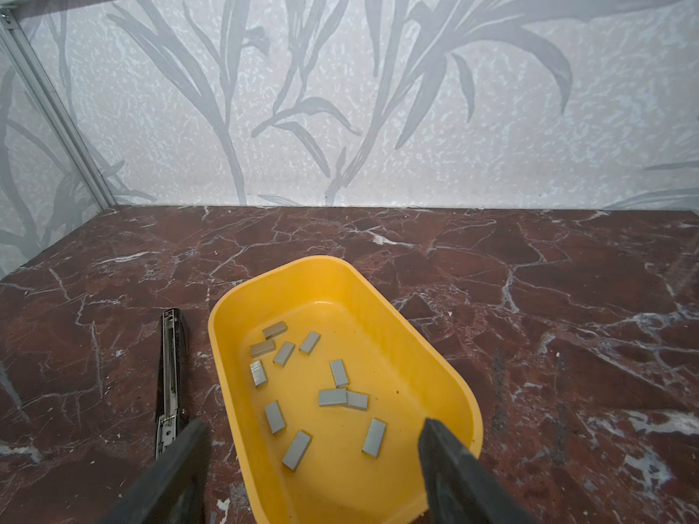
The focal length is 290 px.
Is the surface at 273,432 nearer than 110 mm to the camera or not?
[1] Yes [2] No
[2]
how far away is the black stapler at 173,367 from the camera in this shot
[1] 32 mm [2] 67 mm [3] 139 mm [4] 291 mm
[4]
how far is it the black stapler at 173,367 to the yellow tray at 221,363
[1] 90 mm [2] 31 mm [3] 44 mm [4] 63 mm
[1]
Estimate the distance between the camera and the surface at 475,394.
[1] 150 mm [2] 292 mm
[2]
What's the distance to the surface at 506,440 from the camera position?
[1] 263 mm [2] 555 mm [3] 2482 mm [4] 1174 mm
[1]
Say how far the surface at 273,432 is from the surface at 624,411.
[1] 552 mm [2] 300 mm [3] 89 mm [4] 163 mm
[2]
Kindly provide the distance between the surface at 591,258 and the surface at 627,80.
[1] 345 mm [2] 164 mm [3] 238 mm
[3]
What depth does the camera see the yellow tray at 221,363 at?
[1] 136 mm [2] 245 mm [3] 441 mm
[2]
